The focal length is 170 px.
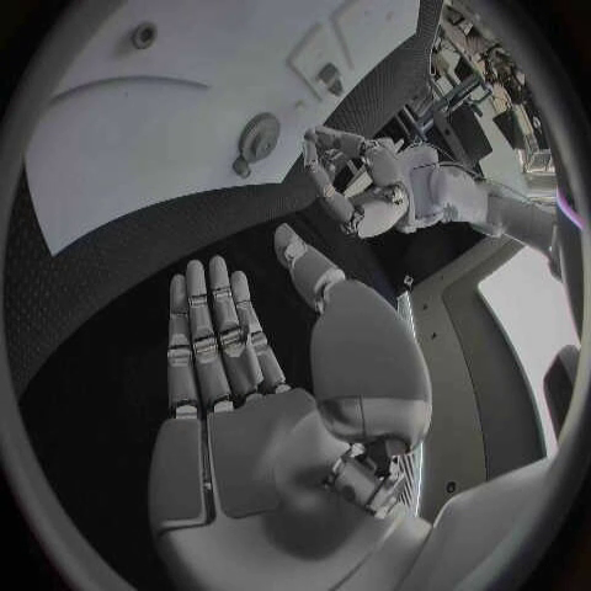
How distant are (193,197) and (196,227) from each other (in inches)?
2.33

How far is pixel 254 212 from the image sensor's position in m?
0.362

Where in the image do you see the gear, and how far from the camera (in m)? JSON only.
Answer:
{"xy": [260, 134], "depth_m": 0.160}

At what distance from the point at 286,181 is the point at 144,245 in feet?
1.017

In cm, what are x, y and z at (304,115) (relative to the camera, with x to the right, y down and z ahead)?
(2.0, -21.7, 19.3)

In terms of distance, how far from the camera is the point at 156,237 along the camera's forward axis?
172 mm

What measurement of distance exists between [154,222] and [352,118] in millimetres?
427

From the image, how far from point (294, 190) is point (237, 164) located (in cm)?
28.9

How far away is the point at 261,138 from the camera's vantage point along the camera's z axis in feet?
0.537

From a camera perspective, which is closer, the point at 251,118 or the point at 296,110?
the point at 251,118

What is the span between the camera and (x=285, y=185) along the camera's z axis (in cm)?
36.9

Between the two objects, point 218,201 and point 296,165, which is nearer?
point 218,201

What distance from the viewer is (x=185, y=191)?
0.520 feet

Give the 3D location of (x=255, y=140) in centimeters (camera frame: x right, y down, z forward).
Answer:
(-4.3, -14.8, 16.4)

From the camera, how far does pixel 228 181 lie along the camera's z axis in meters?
0.207

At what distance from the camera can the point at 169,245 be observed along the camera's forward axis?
0.206 meters

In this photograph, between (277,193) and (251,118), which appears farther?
(277,193)

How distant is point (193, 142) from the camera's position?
11.9 centimetres
